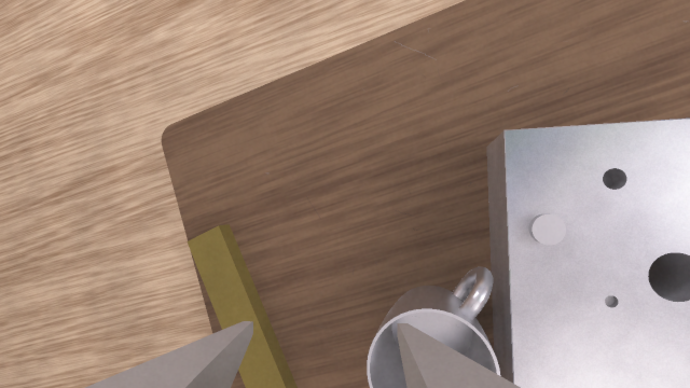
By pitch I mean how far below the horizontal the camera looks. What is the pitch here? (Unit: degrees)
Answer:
77°
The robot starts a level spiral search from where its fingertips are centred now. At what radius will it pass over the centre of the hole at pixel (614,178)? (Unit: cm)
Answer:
14.7 cm
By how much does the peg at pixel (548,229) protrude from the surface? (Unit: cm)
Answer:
0.7 cm
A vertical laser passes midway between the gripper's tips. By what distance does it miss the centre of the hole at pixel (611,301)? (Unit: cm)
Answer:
13.2 cm
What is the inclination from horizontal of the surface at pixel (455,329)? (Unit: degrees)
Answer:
0°
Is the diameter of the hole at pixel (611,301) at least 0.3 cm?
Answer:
Yes
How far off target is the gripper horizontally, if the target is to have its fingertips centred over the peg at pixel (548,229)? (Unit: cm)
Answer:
10.6 cm
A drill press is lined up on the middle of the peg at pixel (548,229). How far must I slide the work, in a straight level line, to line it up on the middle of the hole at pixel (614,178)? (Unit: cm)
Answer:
4.3 cm
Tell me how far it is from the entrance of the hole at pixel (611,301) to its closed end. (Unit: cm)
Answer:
0.4 cm
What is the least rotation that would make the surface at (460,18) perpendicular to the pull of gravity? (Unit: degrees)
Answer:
0°
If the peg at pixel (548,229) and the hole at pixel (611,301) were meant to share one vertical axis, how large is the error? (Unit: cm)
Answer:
5.0 cm
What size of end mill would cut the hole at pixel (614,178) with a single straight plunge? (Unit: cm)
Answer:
1.1 cm
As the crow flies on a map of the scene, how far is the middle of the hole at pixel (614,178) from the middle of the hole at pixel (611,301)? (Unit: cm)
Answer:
6.5 cm
